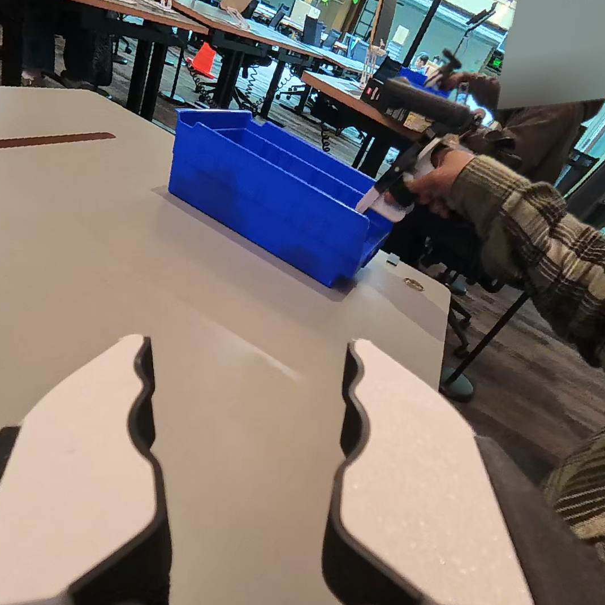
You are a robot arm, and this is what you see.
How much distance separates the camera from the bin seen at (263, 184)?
58.5cm

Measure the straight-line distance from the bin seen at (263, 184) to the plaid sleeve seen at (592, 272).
38.9cm

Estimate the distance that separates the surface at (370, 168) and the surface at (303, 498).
178.4cm

